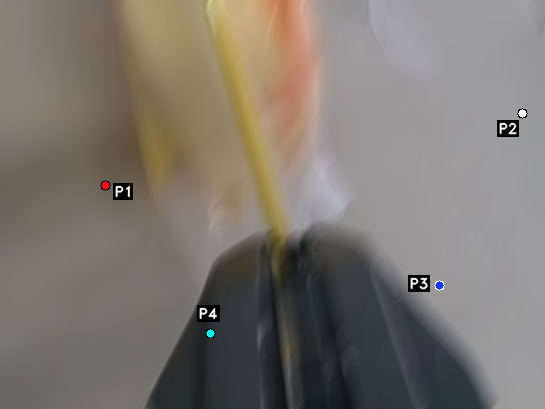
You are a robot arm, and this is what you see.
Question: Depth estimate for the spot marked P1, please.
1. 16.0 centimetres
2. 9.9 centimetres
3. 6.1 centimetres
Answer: 1

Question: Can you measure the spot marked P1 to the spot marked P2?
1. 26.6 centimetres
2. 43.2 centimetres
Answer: 1

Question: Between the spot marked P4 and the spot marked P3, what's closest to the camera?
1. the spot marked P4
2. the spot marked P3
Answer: 1

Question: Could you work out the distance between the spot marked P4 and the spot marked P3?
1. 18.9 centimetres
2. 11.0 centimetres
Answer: 1

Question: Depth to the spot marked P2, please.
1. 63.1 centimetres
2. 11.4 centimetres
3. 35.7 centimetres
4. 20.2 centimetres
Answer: 3

